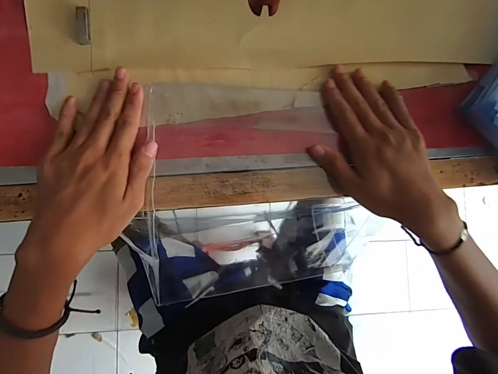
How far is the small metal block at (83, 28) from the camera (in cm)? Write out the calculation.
Edges: (82, 6), (83, 45)
Physical span ≈ 3.9 cm
Apparent span = √((83 − 82)² + (45 − 6)²) = 39 px
Focal length ≈ 290 px
Distance = focal length × physical span / apparent span = 290 × 3.9 / 39 = 29.0 cm
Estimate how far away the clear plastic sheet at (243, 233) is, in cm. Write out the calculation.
Edges: (131, 221), (381, 221)
Physical span ≈ 26.6 cm
Apparent span = 381 − 131 = 250 px
Distance = focal length × physical span / apparent span = 290 × 26.6 / 250 = 30.9 cm
